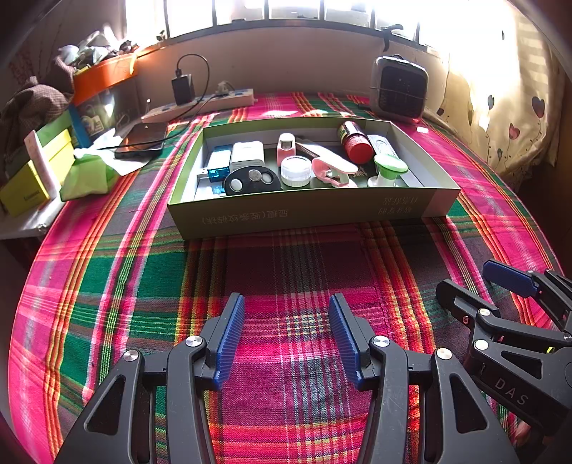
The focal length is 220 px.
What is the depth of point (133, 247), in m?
0.155
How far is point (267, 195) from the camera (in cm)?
13.3
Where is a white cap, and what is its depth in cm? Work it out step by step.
Pixel: (296, 168)
Edges: (281, 171), (311, 171)
Apparent span = 311 - 281 = 30 px
Actual span ≈ 2.6 cm
Distance from the camera = focal length × actual span / apparent span = 220 × 2.6 / 30 = 19.1 cm
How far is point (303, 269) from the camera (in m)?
0.141
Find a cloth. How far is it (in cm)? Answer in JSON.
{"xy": [116, 281], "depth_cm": 13.3}
